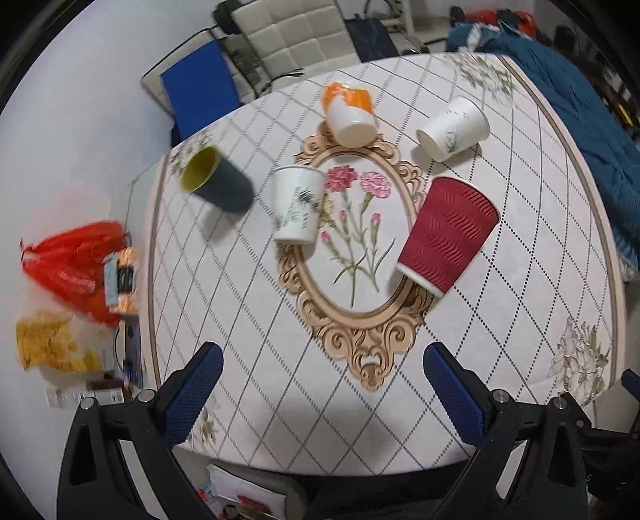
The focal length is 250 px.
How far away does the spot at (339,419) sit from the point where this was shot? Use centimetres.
The spot at (339,419) sits about 27.4 cm away.
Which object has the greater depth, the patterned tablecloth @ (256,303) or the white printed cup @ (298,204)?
It would be the patterned tablecloth.
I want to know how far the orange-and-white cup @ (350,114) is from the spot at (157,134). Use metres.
Approximately 1.014 m.
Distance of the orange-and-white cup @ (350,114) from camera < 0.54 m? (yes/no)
yes
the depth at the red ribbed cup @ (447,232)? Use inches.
About 8.2 in from the camera.
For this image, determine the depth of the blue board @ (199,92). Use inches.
The camera is 27.4 in from the blue board @ (199,92).
